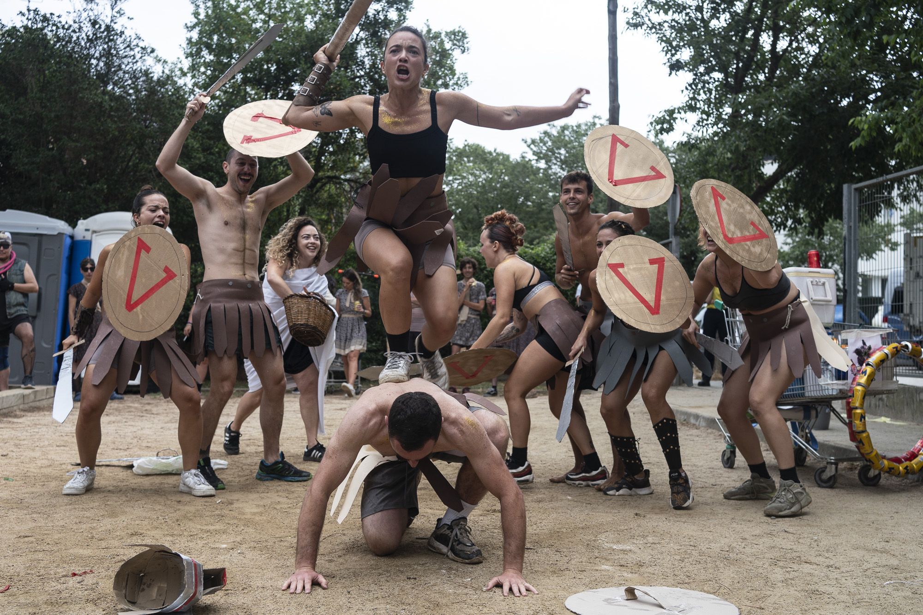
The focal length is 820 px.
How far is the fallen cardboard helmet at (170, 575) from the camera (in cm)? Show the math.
Edges: (113, 580), (226, 579)
Real span ≈ 38.3 cm
Apparent span = √((226 - 113)² + (580 - 579)²) = 113 px
Distance from the camera = focal length × real span / apparent span = 820 × 38.3 / 113 = 277.9 cm
